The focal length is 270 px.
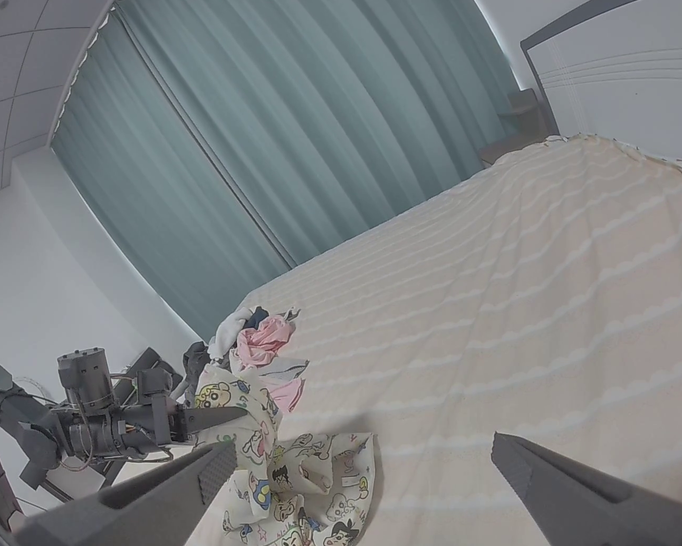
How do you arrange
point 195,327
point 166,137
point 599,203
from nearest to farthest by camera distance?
point 599,203 → point 166,137 → point 195,327

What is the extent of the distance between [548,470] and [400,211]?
1631mm

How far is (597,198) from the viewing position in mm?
354

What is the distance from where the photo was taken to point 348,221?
1.710 meters

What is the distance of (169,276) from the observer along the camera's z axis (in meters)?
2.356

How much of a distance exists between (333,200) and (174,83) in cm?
134.8

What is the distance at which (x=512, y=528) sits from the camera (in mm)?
166

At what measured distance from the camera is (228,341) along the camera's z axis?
88.2 centimetres

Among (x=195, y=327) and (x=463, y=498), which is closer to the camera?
(x=463, y=498)

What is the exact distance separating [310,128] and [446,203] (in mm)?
910

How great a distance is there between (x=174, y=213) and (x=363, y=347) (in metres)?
2.057

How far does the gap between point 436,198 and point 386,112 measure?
1.875ft

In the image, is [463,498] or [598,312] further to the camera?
[598,312]

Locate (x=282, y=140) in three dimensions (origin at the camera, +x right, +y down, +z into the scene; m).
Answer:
(-0.348, -0.784, 1.541)

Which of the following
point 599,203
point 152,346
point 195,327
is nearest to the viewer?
point 599,203

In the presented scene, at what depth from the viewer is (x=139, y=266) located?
94.61 inches

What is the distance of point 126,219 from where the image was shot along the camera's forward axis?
2.137 m

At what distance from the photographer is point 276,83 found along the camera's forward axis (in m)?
1.376

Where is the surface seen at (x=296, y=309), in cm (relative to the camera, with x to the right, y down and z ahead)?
(-16.8, 13.4, 100.5)

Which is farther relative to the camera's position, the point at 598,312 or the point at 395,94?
the point at 395,94

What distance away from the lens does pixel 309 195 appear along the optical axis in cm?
168.0

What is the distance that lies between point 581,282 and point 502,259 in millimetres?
208

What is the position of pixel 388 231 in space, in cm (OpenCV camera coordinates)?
(20.8, -18.1, 118.0)
